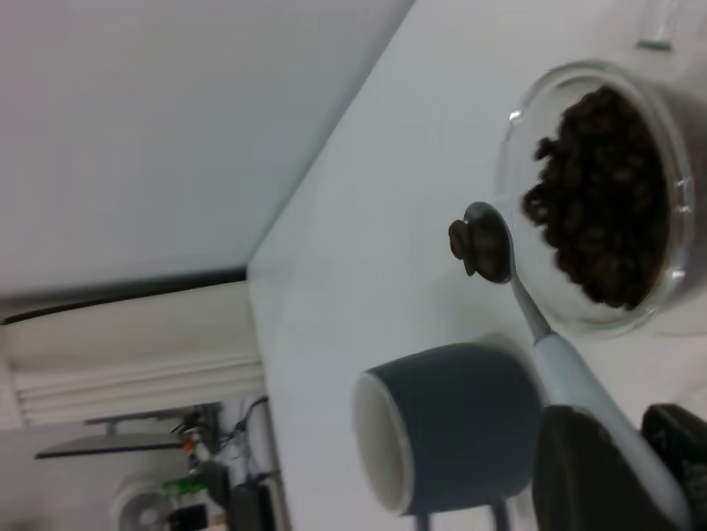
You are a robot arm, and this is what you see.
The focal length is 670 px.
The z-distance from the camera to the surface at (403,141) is 0.486 meters.
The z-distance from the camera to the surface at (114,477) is 2.748 meters.
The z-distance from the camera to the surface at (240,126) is 0.586 meters.
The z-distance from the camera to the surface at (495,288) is 0.398 meters.
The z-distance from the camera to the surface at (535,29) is 0.341 meters.
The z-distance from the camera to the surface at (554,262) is 0.242 meters.
